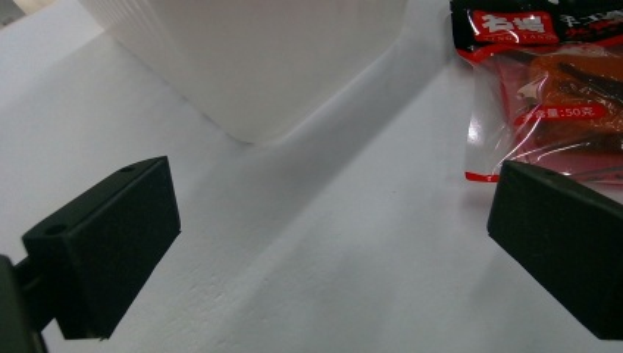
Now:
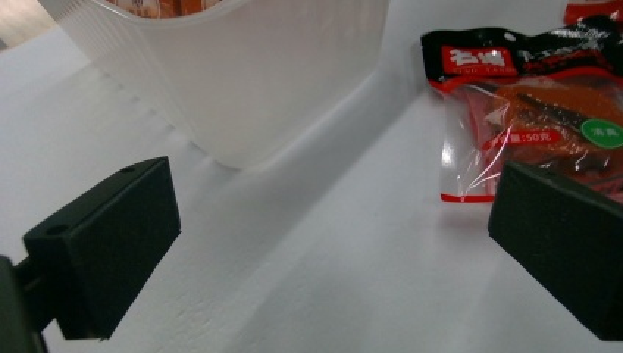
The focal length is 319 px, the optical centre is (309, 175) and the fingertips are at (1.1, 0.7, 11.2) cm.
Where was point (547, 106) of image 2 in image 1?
[592, 77]
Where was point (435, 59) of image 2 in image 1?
[465, 26]
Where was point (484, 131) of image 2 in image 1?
[516, 105]
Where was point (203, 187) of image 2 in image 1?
[215, 161]
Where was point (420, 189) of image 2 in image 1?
[444, 166]
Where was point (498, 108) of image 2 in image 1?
[535, 79]
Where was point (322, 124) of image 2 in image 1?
[339, 97]
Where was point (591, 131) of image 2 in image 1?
out of view
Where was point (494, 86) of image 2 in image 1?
[531, 54]
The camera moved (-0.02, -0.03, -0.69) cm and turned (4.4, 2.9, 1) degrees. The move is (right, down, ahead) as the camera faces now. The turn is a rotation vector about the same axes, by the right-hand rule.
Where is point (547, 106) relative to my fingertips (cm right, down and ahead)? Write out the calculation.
In image 1: (592, 77)
Lens distortion: small
Without the rotation = (592, 77) rotated by (-4.4, -2.9, -1) degrees = (558, 102)
Parallax in x = 558 − 547 = 11 px
Pixels from centre = 558 − 309 = 249 px
Depth = (focal length × move right − pixels from centre × move ahead) ÷ parallax = (319 × (-0.02) − 249 × (-0.69)) ÷ 11 = (-6.38 − (-171.81)) ÷ 11 = 165.43 ÷ 11 = 15.0 cm
Right of the camera = (x − centre x) × depth ÷ focal length = (547 − 309) × 15.0 ÷ 319 = 11.2 cm
Down from the camera = (y − centre y) × depth ÷ focal length = (106 − 175) × 15.0 ÷ 319 = -3.2 cm
Offset = (right, down, depth) − fingertips = (11.2, -3.2, 15.0) − (1.1, 0.7, 11.2) = (10.1, -3.9, 3.8) cm
Is that point where the fingertips would close? no
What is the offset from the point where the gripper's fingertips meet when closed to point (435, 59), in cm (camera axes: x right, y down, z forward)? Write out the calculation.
In image 1: (465, 26)
Lens distortion: small
Without the rotation = (465, 26) rotated by (-4.4, -2.9, -1) degrees = (439, 55)
Parallax in x = 439 − 435 = 4 px, too small to triangulate
Depth by eye ≈ 20.6 cm
Right of the camera = (x − centre x) × depth ÷ focal length = (435 − 309) × 20.6 ÷ 319 = 8.1 cm
Down from the camera = (y − centre y) × depth ÷ focal length = (59 − 175) × 20.6 ÷ 319 = -7.5 cm
Offset = (right, down, depth) − fingertips = (8.1, -7.5, 20.6) − (1.1, 0.7, 11.2) = (7.0, -8.2, 9.4) cm
Is that point where the fingertips would close? no
